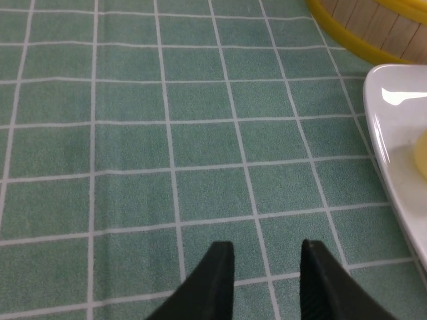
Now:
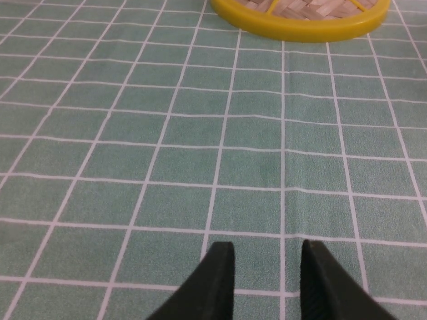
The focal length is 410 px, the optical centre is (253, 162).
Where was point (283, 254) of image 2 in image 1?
[91, 256]
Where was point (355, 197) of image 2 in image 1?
[178, 173]
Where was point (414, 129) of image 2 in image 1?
[245, 82]
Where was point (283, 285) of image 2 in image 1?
[90, 294]
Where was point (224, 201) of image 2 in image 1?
[17, 199]
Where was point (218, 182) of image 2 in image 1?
[10, 175]
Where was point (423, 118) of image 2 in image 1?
[254, 67]
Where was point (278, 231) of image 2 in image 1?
[85, 229]
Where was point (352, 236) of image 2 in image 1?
[172, 220]
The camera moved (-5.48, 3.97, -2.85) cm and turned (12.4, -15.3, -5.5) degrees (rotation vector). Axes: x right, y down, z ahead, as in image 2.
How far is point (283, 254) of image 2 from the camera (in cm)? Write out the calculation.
In image 1: (91, 256)
Lens distortion: small
Without the rotation = (91, 256) rotated by (-12.4, 15.3, 5.5) degrees = (189, 334)
Parallax in x = 189 - 283 = -94 px
Pixels from centre = 189 - 253 = -64 px
Depth = (focal length * move right - pixels from centre * move ahead) / parallax = (410 * (-5.48) - (-64) * (-2.85)) / (-94) = (-2246.8 - 182.4) / (-94) = -2429.2 / (-94) = 25.8 cm
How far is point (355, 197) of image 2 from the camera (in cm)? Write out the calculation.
In image 1: (178, 173)
Lens distortion: small
Without the rotation = (178, 173) rotated by (-12.4, 15.3, 5.5) degrees = (283, 261)
Parallax in x = 283 - 355 = -72 px
Pixels from centre = 283 - 253 = 30 px
Depth = (focal length * move right - pixels from centre * move ahead) / parallax = (410 * (-5.48) - 30 * (-2.85)) / (-72) = (-2246.8 - (-85.5)) / (-72) = -2161.3 / (-72) = 30.0 cm
